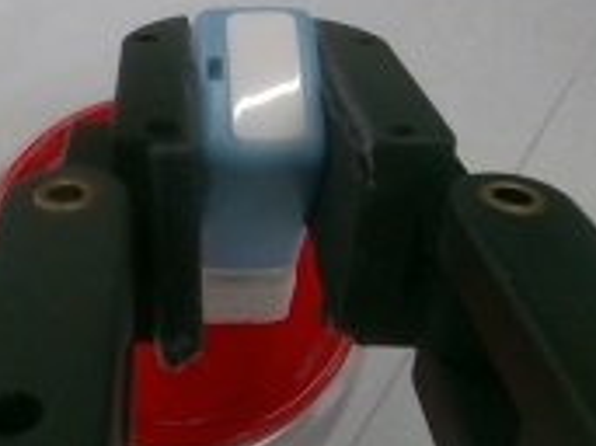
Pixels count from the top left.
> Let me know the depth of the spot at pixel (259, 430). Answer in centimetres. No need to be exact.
roughly 13 cm
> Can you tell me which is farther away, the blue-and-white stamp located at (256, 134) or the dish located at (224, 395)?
the dish
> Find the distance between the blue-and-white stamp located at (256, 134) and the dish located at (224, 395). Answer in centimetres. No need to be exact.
roughly 6 cm
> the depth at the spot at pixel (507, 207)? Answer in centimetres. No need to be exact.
roughly 8 cm
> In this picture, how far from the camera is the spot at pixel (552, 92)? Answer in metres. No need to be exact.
roughly 0.21 m
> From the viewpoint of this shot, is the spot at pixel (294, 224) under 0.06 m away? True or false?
false
